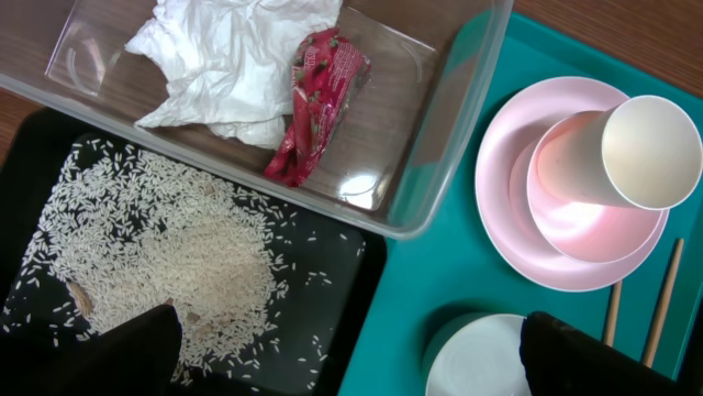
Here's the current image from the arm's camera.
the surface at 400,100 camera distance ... 31 cm
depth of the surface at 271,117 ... 27 cm
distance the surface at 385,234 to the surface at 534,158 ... 17 cm
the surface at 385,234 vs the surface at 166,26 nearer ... The surface at 385,234
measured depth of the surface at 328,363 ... 30 cm
